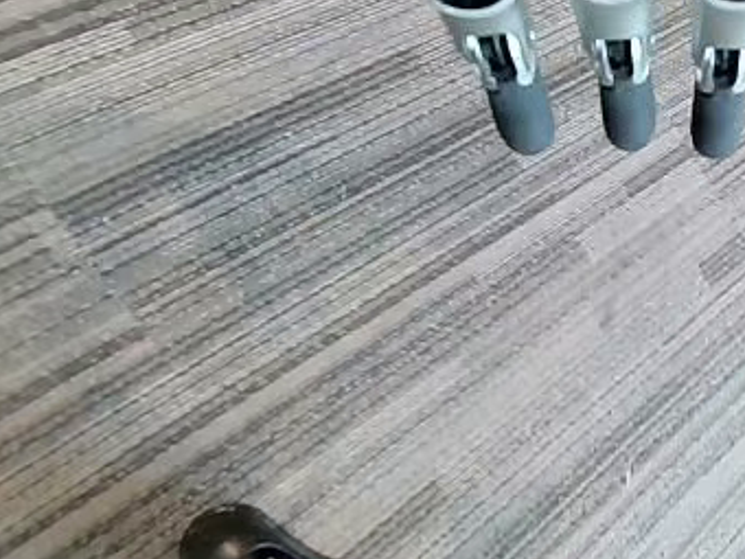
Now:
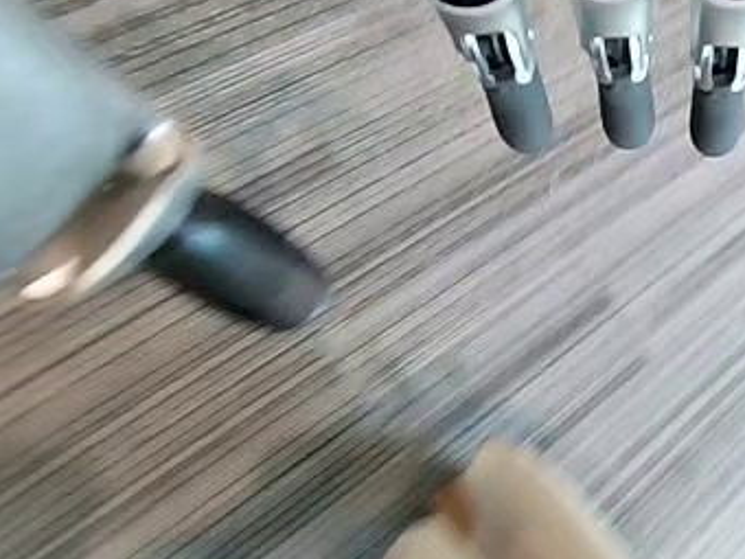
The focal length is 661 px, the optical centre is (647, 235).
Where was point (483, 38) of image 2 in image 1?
on the gripper
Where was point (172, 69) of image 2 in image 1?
[309, 444]
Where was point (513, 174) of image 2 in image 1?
[591, 472]
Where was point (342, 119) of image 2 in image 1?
[447, 456]
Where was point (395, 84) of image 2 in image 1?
[490, 414]
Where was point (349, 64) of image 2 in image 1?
[452, 406]
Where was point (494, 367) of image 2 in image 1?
out of view
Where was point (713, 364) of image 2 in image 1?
out of view
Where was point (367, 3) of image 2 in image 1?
[466, 348]
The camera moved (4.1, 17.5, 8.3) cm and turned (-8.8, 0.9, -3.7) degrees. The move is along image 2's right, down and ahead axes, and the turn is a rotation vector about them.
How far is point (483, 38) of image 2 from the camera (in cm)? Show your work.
Match in image 1: it moves with the camera, so can't triangulate
Depth ≈ 12.9 cm
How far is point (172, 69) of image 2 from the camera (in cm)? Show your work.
Match in image 1: (309, 444)
Lens distortion: small
Corrected for the turn = (309, 444) rotated by (8.8, -0.9, 3.7) degrees = (298, 316)
Disparity in y = 316 - 69 = 247 px
Pixels from centre = 316 - 235 = 81 px
Depth = (focal length × move down - pixels from centre × move ahead) / disparity = (661 × 17.5 - 81 × 8.3) / 247 = (11567.5 - 672.3) / 247 = 10895.2 / 247 = 44.1 cm
